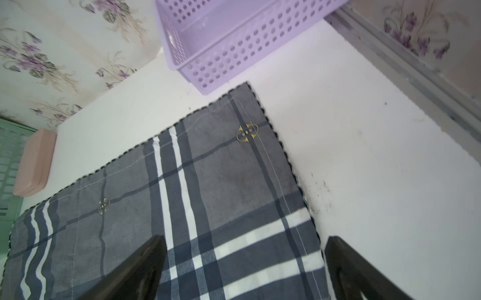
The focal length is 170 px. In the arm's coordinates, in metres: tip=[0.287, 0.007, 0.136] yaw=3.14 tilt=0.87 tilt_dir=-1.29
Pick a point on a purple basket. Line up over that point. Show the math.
Purple basket: at (243, 24)
Spot straight below the gripper: (274, 230)
Error right in the image ≈ -0.021 m
Error up in the image ≈ 0.285 m
Image right, in the arm's axes = (cos(yaw), sin(yaw)) = (cos(3.14), sin(3.14)) = (-1.000, 0.002)
Image up, in the arm's axes = (-sin(yaw), cos(yaw)) = (-0.002, -1.000)
Move = error right · image right + error up · image up = -0.021 · (-1.000, 0.002) + 0.285 · (-0.002, -1.000) = (0.020, -0.285) m
Target = tip + move = (0.287, 0.007) + (0.020, -0.285) = (0.307, -0.278) m
Length of the move = √(0.020² + (-0.285)²) = 0.286 m
Lined up to begin with (within 0.02 m)? 0.286 ≥ 0.02, so no
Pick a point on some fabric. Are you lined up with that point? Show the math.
Fabric: at (203, 186)
Spot straight below the gripper: (274, 230)
Error right in the image ≈ -0.109 m
Error up in the image ≈ 0.057 m
Image right, in the arm's axes = (cos(yaw), sin(yaw)) = (cos(3.14), sin(3.14)) = (-1.000, 0.002)
Image up, in the arm's axes = (-sin(yaw), cos(yaw)) = (-0.002, -1.000)
Move = error right · image right + error up · image up = -0.109 · (-1.000, 0.002) + 0.057 · (-0.002, -1.000) = (0.109, -0.057) m
Target = tip + move = (0.287, 0.007) + (0.109, -0.057) = (0.396, -0.050) m
Length of the move = √(0.109² + (-0.057)²) = 0.123 m
Lined up (within 0.02 m)? 0.123 ≥ 0.02, so no
